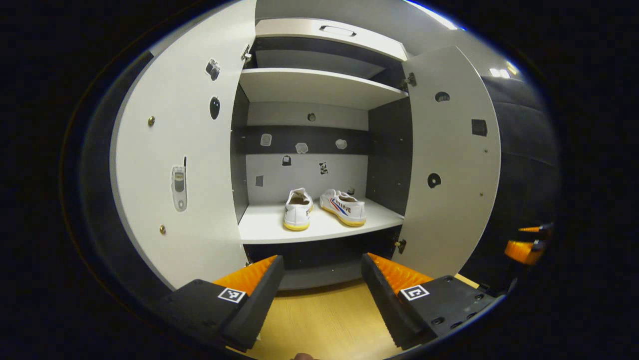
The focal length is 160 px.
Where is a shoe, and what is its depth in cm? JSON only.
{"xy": [298, 208], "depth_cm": 37.1}
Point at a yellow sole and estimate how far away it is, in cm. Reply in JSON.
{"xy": [353, 224], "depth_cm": 38.5}
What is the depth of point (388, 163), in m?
0.513
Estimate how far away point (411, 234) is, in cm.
38.0
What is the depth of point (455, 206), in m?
0.251
